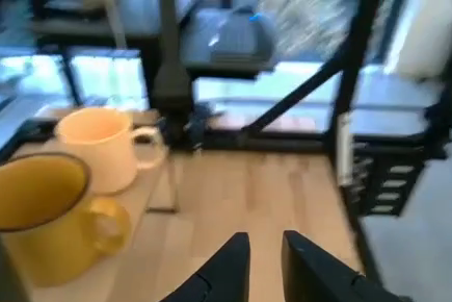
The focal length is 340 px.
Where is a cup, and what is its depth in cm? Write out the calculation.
Position in the image: (88, 125)
Opposite edges: (88, 108), (135, 176)
Size in pixels = sqrt((135 - 88)**2 + (176 - 108)**2) = 83 px
Physical size ~ 11.3 cm
Distance from the camera = focal length * physical size / size in pixels = 340 * 11.3 / 83 = 46.3 cm
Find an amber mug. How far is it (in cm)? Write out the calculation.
Position in the image: (28, 199)
Opposite edges: (2, 165), (90, 266)
Size in pixels = sqrt((90 - 2)**2 + (266 - 165)**2) = 134 px
Physical size ~ 14.1 cm
Distance from the camera = focal length * physical size / size in pixels = 340 * 14.1 / 134 = 35.8 cm
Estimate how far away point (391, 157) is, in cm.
81.3
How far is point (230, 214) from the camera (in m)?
0.654
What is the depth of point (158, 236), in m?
0.602
